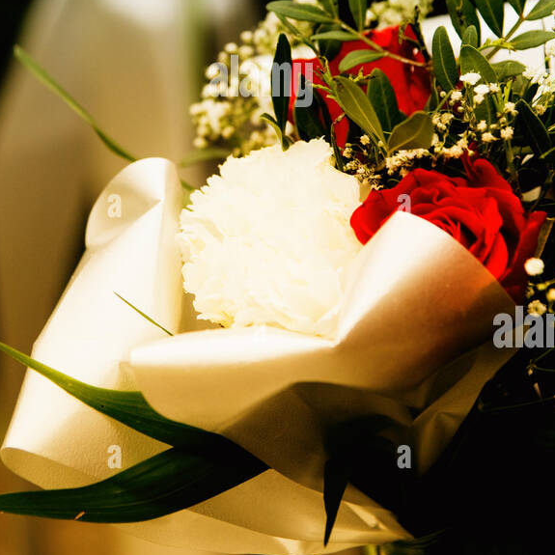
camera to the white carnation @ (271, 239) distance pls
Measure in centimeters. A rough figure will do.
44 cm
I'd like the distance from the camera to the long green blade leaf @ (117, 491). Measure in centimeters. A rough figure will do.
44 cm
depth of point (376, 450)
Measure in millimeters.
456 mm
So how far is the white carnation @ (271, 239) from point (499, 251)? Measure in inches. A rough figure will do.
3 in
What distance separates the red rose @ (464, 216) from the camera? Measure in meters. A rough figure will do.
0.41 m
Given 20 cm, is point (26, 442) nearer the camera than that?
no
